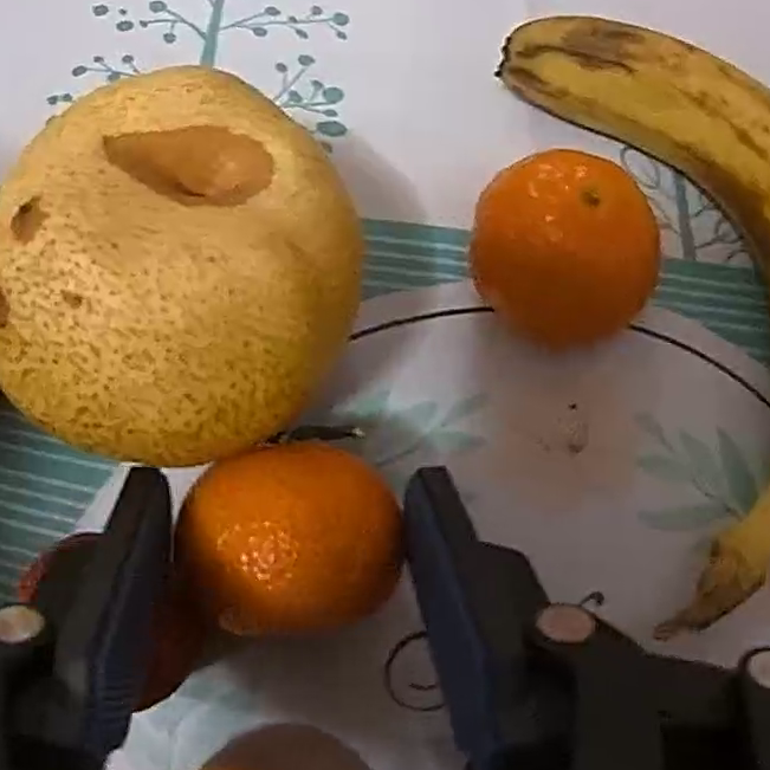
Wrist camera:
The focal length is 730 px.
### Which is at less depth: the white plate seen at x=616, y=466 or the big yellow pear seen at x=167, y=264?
The big yellow pear

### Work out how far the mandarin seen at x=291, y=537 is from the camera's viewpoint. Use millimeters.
Approx. 107 mm

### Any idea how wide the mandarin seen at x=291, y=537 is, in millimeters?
Approx. 35 mm

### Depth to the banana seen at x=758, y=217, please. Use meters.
Approx. 0.141 m

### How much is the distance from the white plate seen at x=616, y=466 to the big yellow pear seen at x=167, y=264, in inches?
Approx. 4.1 in

